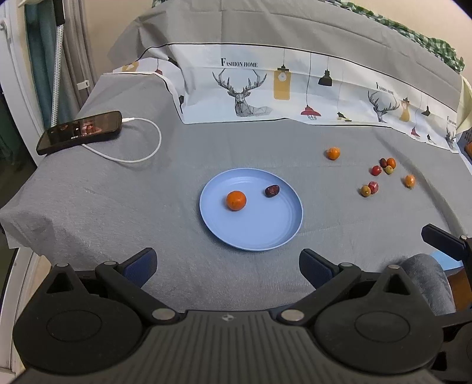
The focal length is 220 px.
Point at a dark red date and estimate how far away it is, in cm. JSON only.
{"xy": [271, 190], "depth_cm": 44.7}
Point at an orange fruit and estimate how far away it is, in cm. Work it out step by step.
Location: (236, 200)
Edge pixels: (225, 200), (246, 200)
Span in the image = 246 - 225 = 21 px
Actual span ≈ 3.9 cm
Depth = focal length * actual span / span in the image = 220 * 3.9 / 21 = 40.9 cm
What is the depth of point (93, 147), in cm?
29.4
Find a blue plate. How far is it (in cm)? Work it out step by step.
Location: (265, 233)
Edge pixels: (199, 198), (302, 220)
Span in the image = sqrt((302 - 199)^2 + (220 - 198)^2) = 105 px
Actual span ≈ 20.0 cm
Depth = focal length * actual span / span in the image = 220 * 20.0 / 105 = 41.9 cm
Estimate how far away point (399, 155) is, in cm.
59.3
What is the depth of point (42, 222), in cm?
20.6
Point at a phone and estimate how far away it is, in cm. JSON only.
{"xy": [80, 132], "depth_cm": 29.3}
